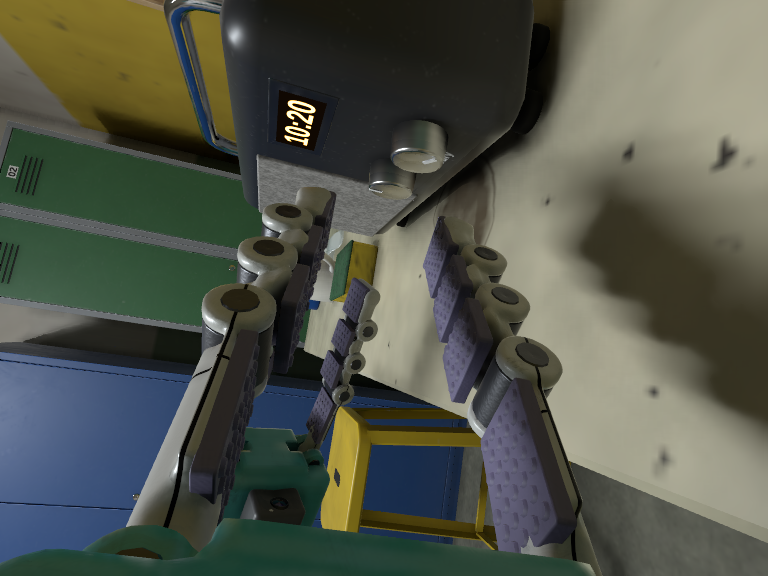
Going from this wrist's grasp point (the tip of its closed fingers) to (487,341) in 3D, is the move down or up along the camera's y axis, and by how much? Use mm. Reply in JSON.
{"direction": "down", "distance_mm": 24}

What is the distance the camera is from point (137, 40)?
1.260 m

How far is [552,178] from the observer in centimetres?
19.9

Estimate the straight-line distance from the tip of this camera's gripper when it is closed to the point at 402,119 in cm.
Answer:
9.2

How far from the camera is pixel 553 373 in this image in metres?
0.096

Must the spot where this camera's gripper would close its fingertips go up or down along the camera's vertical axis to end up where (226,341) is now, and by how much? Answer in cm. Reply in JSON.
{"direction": "down", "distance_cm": 2.1}

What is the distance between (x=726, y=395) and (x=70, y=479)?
1794 millimetres

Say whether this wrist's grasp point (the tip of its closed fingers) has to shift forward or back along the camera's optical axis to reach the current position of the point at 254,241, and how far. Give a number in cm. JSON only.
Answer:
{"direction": "back", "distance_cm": 3.6}

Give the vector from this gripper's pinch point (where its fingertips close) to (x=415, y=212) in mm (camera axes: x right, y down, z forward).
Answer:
(30, -58, 252)

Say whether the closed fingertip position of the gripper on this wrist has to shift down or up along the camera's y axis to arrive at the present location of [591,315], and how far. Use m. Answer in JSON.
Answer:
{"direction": "down", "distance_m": 0.021}

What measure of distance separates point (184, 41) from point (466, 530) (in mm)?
1267

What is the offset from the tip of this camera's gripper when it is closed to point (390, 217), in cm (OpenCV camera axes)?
(0.6, -4.6, 20.7)

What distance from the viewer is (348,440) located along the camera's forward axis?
0.908m

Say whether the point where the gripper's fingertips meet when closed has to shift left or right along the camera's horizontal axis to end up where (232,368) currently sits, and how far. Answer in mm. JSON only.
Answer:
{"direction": "left", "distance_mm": 26}

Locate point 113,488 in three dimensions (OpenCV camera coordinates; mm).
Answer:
(-885, 656, 1435)

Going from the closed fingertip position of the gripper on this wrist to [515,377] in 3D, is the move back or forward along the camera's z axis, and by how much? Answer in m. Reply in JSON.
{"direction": "back", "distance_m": 0.054}

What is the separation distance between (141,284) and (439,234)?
1610 millimetres

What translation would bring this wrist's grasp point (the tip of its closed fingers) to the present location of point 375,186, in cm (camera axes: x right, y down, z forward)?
(-0.4, -4.8, 10.6)

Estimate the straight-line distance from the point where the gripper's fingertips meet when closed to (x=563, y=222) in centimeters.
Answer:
8.7

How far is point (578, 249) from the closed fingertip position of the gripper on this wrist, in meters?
0.081
